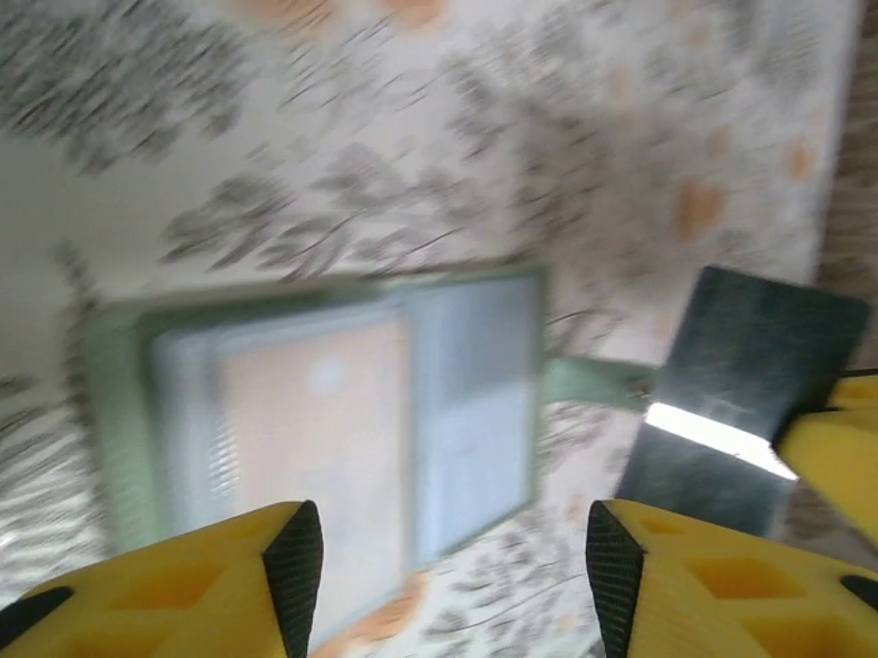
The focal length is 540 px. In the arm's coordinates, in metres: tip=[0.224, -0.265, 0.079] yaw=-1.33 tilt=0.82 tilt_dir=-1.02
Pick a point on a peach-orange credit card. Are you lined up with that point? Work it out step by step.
Peach-orange credit card: at (316, 411)
Where the gripper would land if it went straight down: (267, 423)
Error right in the picture ≈ 0.015 m
Error up in the picture ≈ -0.002 m
Picture right, in the arm's axes = (cos(yaw), sin(yaw)) = (cos(-1.33), sin(-1.33)) = (0.238, -0.971)
Picture up, in the arm's axes = (-sin(yaw), cos(yaw)) = (0.971, 0.238)
Move = error right × picture right + error up × picture up = 0.015 × (0.238, -0.971) + (-0.002) × (0.971, 0.238) = (0.002, -0.015) m
New position = tip + move = (0.224, -0.265) + (0.002, -0.015) = (0.226, -0.280) m
Length of the move = √(0.002² + (-0.015)²) = 0.015 m
Lined up (within 0.02 m)? 0.015 < 0.02, so yes
